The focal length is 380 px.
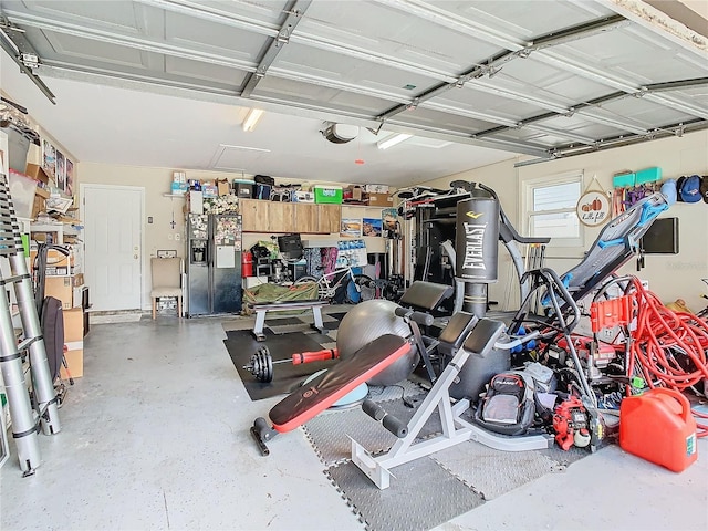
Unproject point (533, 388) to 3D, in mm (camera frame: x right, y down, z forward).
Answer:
(1229, 843, 2600)

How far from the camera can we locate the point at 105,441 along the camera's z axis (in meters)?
2.51

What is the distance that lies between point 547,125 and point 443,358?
2526 millimetres

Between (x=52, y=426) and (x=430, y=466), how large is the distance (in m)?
2.54

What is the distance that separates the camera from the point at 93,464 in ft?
7.40

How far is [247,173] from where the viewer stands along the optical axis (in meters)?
7.71

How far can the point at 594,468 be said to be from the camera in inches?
88.4

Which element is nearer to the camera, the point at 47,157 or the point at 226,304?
the point at 47,157

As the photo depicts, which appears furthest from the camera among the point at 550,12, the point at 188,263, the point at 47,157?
the point at 188,263

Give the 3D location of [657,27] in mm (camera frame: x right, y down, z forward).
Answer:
(1654, -1299, 2072)

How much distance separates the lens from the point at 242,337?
211 inches

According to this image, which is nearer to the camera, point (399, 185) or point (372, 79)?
point (372, 79)

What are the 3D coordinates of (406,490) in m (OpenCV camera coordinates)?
(0.28, 1.20, 2.03)

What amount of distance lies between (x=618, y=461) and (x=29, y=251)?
182 inches

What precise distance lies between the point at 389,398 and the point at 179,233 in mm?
5848

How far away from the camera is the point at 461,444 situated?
251 centimetres

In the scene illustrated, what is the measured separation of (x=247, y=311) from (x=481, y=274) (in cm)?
530

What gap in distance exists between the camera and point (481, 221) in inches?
118

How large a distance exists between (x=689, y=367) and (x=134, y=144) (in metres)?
7.00

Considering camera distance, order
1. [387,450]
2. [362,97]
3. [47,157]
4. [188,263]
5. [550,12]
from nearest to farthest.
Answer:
1. [550,12]
2. [387,450]
3. [362,97]
4. [47,157]
5. [188,263]

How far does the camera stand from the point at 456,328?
230 cm

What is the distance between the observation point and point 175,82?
263cm

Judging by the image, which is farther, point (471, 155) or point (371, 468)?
point (471, 155)
